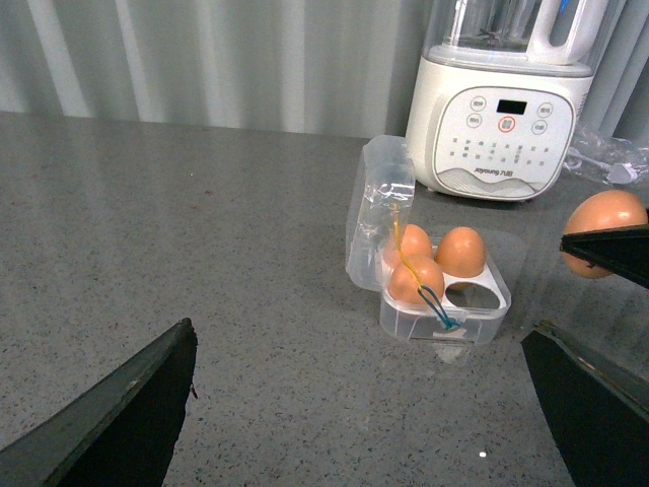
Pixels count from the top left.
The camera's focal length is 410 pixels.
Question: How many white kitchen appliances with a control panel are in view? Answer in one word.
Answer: One

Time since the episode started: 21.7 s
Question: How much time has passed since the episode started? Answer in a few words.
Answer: 21.7 s

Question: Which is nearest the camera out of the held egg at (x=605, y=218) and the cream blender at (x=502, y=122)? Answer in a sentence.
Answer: The held egg is the nearer one.

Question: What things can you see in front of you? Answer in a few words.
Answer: Eggs, clear plastic carton, white appliance, curtain, grey tabletop

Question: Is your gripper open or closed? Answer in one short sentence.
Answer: My gripper is open.

